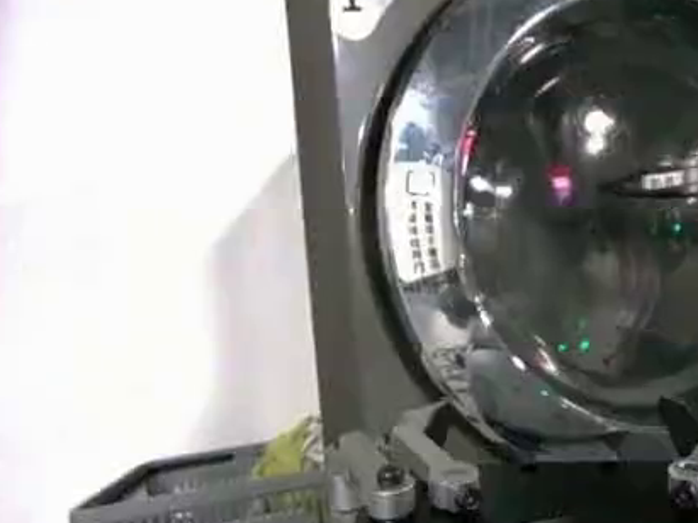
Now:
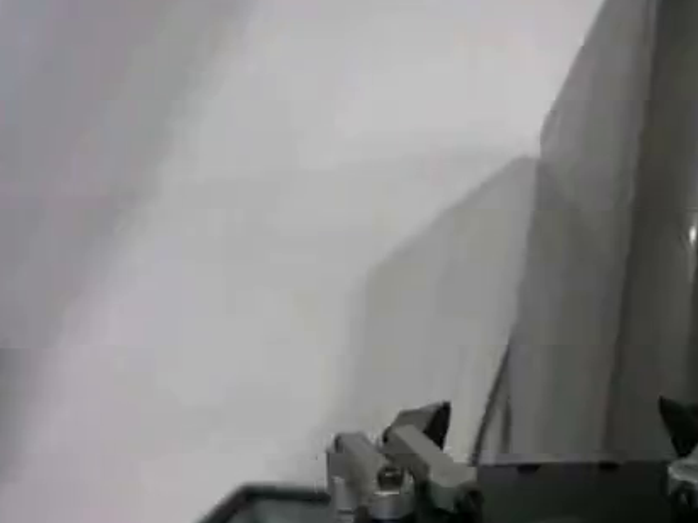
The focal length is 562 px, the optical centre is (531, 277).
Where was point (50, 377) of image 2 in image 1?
out of view
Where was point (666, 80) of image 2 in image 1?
[298, 15]
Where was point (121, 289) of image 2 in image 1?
out of view
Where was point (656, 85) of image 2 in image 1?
[292, 21]
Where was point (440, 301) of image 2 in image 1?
[291, 257]
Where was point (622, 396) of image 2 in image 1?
[317, 283]
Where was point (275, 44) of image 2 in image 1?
[51, 41]
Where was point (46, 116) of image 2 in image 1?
out of view
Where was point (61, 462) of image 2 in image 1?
out of view
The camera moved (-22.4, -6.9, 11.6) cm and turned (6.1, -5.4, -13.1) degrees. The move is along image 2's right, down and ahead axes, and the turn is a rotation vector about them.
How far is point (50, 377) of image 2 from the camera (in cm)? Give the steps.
In image 1: out of view, so can't triangulate
Depth by eye ~ 114.0 cm
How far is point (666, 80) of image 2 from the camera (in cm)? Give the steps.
In image 1: (298, 15)
Lens distortion: small
Corrected for the turn = (298, 15) rotated by (-6.1, 5.4, 13.1) degrees = (420, 54)
Disparity in x = 420 - 666 = -246 px
Pixels from centre = 420 - 531 = -111 px
Depth = (focal length * move right - pixels from centre * move ahead) / disparity = (562 * (-22.4) - (-111) * 11.6) / (-246) = (-12588.8 - (-1287.6)) / (-246) = -11301.2 / (-246) = 45.9 cm
